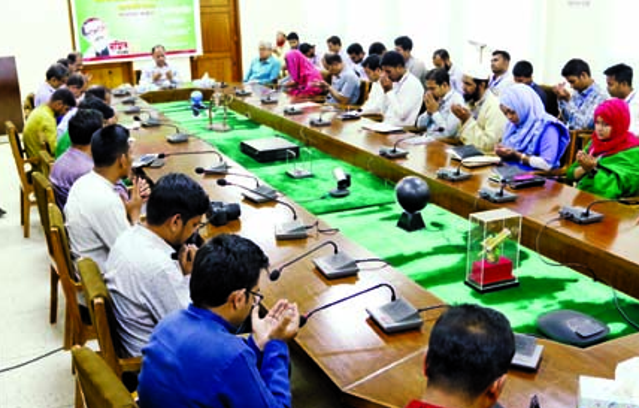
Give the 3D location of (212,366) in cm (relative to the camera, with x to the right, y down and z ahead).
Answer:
(-24, 36, 154)

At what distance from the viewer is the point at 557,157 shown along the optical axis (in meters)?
4.20

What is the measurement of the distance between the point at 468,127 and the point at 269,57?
4.01 meters

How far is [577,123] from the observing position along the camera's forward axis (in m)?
5.43

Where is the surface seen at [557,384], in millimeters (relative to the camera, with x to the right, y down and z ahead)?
(581, 442, 1751)

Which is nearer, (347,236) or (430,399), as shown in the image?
(430,399)

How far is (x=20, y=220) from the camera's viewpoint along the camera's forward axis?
5.31m

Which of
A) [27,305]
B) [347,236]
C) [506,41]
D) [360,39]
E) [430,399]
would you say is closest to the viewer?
[430,399]

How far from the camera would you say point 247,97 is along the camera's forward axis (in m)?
6.62

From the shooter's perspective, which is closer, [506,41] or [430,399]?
[430,399]

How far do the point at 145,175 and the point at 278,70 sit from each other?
464 centimetres

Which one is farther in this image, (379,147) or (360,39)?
(360,39)

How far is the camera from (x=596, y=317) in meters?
2.25

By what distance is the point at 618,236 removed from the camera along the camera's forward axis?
2747 millimetres

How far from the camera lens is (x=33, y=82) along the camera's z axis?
9.36 metres

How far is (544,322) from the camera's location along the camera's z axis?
83.3 inches

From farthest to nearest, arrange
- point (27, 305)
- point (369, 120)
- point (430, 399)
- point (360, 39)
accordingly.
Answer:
point (360, 39)
point (369, 120)
point (27, 305)
point (430, 399)

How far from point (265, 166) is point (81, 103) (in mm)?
1371

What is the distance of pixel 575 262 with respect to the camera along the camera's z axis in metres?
2.75

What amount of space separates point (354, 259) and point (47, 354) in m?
1.66

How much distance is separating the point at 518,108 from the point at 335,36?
5336 millimetres

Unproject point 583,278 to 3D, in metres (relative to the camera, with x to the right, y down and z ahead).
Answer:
(0.92, 0.26, 2.53)

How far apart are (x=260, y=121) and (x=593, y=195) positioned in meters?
3.24
